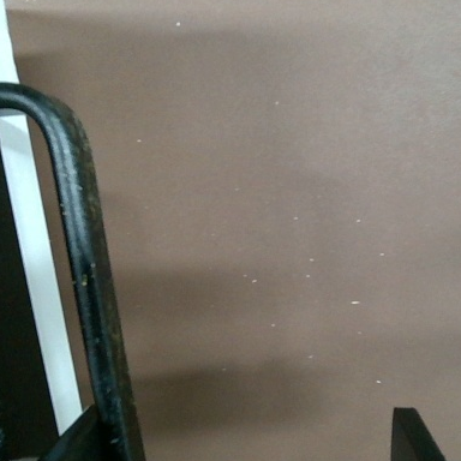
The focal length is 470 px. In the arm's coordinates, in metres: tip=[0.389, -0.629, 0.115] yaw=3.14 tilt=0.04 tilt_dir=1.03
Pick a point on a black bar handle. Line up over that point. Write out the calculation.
Black bar handle: at (90, 289)
Spot straight below the gripper: (272, 334)
Gap right in the image ≈ -0.042 m
Gap up in the image ≈ 0.059 m
Image right, in the arm's axes = (cos(yaw), sin(yaw)) = (cos(3.14), sin(3.14)) = (-1.000, 0.002)
Image up, in the arm's axes = (-sin(yaw), cos(yaw)) = (-0.002, -1.000)
Move = gap right * image right + gap up * image up = -0.042 * (-1.000, 0.002) + 0.059 * (-0.002, -1.000) = (0.042, -0.059) m
New position = tip + move = (0.389, -0.629) + (0.042, -0.059) = (0.431, -0.688) m
Distance to move = sqrt(0.042^2 + (-0.059)^2) = 0.072 m
Lined up before the move (within 0.02 m)? 0.072 >= 0.02, so no
